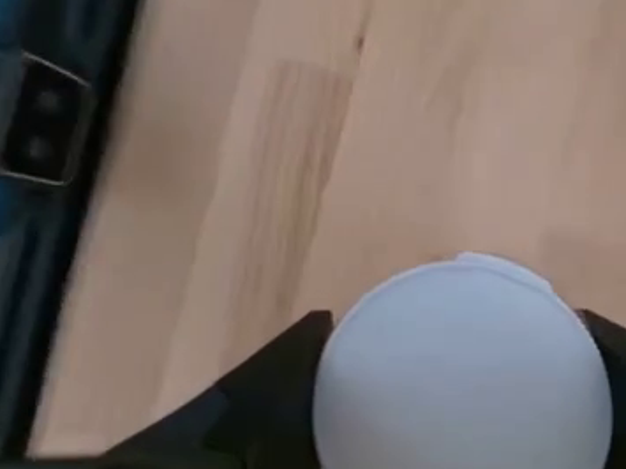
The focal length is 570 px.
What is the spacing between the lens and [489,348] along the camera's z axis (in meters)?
0.085

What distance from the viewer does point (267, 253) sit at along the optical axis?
24.6cm

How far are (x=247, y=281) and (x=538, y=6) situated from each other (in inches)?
6.68

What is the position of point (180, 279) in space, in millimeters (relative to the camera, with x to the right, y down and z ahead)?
(-55, 19, 250)

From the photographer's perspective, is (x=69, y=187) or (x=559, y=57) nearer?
(x=559, y=57)

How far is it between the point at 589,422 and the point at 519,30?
0.654ft

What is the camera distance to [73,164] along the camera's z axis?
24.8 centimetres

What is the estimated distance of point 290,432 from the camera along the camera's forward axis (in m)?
0.077

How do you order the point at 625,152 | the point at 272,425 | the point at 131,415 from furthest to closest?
1. the point at 131,415
2. the point at 625,152
3. the point at 272,425

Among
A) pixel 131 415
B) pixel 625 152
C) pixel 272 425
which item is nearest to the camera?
pixel 272 425

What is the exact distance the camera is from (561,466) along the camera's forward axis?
8.1 centimetres

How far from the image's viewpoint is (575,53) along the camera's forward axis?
0.233 meters

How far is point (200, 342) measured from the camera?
24.9 centimetres

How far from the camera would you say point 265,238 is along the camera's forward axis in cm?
24.6

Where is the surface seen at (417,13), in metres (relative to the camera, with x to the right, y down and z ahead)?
(0.044, -0.094, 0.241)

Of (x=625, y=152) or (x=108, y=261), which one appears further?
(x=108, y=261)

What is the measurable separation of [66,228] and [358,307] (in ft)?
0.655

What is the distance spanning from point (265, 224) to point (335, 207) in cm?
3.1

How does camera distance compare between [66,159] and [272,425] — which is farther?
[66,159]

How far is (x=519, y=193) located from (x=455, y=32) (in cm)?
7.3

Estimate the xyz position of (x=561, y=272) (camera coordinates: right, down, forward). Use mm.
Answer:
(105, 16, 232)

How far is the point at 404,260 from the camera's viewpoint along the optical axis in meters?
0.240

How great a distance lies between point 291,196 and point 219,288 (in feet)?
0.161
